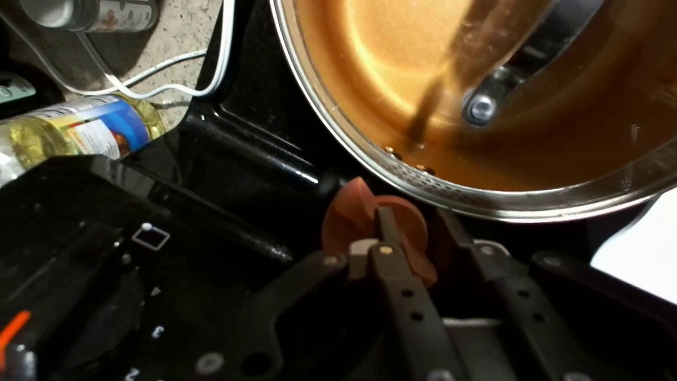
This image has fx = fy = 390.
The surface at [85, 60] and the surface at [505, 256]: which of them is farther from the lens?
The surface at [85, 60]
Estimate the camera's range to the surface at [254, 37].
306 mm
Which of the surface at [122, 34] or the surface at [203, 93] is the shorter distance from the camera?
The surface at [203, 93]
